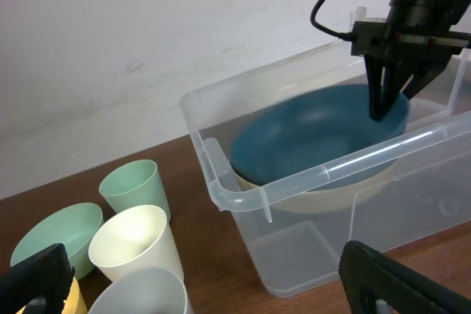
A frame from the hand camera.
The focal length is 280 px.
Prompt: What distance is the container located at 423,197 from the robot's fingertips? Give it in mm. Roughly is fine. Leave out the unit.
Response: 224

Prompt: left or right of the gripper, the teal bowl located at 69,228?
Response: left

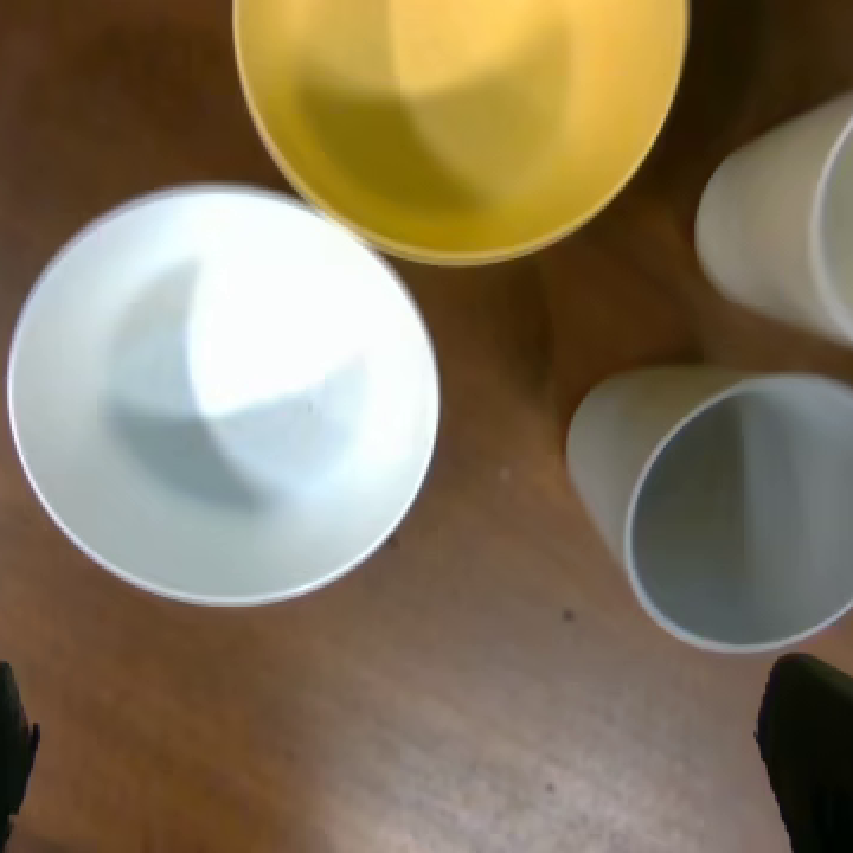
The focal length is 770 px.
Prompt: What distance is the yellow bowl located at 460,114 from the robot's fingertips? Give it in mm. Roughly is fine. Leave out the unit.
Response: 204

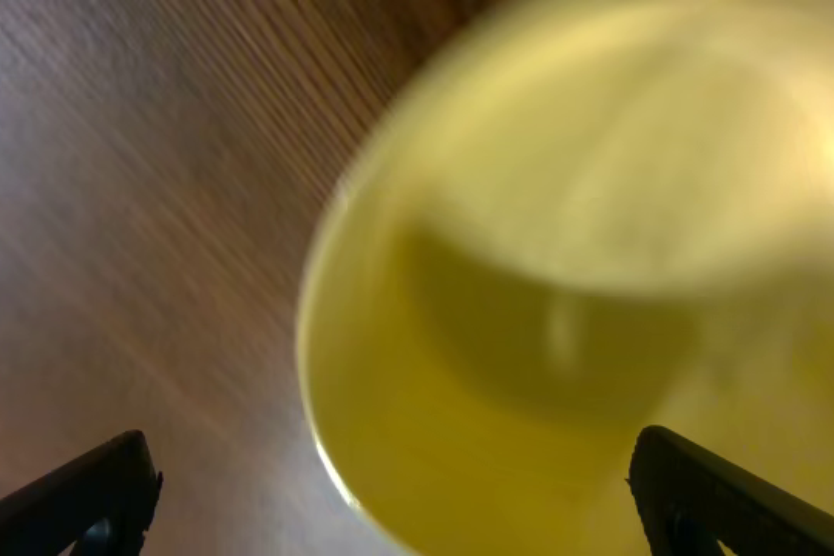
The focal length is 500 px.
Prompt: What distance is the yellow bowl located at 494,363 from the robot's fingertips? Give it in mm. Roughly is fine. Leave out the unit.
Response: 42

